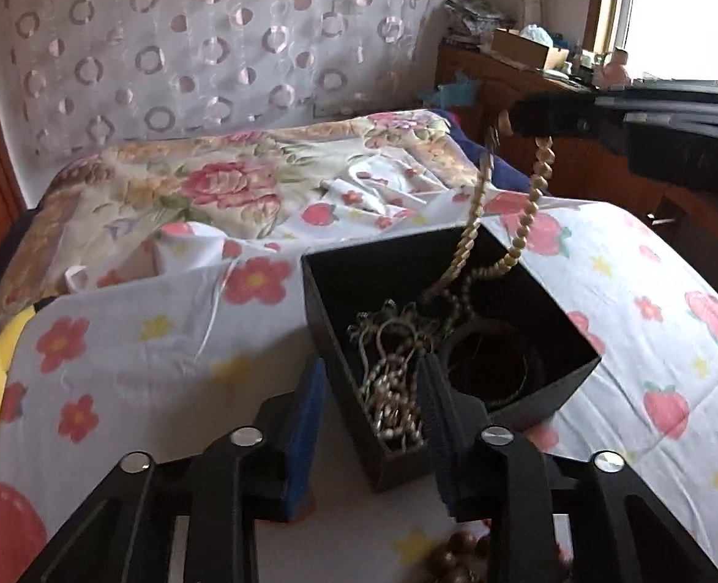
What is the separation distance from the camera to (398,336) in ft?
0.781

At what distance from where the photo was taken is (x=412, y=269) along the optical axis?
0.244 m

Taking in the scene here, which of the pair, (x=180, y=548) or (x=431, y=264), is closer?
(x=180, y=548)

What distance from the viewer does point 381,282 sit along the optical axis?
24.1 centimetres

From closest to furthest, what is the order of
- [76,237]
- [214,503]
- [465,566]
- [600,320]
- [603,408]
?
[214,503] → [465,566] → [603,408] → [600,320] → [76,237]

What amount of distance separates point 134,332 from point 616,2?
7.411 ft

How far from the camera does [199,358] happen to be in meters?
0.228

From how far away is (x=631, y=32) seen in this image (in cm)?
118.2

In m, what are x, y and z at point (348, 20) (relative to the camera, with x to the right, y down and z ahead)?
(-0.066, -1.389, 1.574)

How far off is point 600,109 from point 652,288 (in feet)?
0.954

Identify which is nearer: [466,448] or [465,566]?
[466,448]

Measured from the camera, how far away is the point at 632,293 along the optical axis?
0.287 meters

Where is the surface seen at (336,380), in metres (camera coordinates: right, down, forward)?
(-0.012, 0.046, 0.192)

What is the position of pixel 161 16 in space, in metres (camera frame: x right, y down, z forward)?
(-0.941, -1.256, 1.220)

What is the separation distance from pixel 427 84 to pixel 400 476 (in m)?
2.271

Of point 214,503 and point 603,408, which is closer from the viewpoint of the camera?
point 214,503

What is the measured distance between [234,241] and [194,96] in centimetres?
148.9

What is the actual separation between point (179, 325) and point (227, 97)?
5.949 ft

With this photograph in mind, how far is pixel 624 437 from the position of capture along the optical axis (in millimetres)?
188

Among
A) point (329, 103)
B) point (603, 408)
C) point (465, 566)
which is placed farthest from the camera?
point (329, 103)

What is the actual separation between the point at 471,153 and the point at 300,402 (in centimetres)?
118.5

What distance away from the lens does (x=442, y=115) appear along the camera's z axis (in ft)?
4.295

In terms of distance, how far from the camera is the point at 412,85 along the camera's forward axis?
1.936 meters
